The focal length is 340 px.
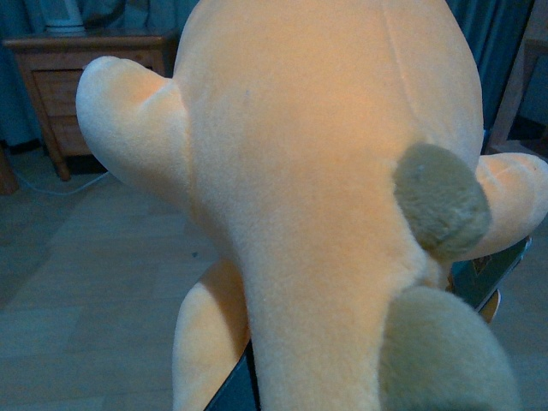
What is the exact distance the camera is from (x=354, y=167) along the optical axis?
0.06m

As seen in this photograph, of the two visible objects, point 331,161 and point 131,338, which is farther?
point 131,338

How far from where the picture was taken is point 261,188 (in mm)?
71

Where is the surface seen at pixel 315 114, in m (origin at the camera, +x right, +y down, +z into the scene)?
(0.009, -0.020, 0.071)

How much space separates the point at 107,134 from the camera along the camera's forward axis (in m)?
0.10

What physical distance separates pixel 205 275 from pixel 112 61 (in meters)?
0.08

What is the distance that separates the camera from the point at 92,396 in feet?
2.00

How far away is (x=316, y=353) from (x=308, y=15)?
0.08 m

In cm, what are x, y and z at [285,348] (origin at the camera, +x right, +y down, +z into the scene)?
(0.2, 2.5, 6.1)

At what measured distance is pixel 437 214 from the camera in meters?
0.06

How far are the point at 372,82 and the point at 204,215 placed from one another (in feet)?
0.18

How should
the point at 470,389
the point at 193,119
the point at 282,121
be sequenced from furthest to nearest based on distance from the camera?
1. the point at 193,119
2. the point at 282,121
3. the point at 470,389

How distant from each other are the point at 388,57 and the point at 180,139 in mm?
58

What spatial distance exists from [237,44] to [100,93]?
47mm

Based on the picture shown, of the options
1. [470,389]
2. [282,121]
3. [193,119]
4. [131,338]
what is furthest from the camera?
[131,338]

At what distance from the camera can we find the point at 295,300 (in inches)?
2.41

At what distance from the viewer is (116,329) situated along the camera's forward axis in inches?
29.05

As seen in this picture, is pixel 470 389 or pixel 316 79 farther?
pixel 316 79

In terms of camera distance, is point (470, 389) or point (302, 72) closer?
point (470, 389)

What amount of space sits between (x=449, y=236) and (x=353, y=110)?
0.103 ft

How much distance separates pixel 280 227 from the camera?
6.6cm

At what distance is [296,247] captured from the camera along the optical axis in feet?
0.21

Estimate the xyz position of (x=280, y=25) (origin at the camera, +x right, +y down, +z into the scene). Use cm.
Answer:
(0.2, -4.5, 8.3)
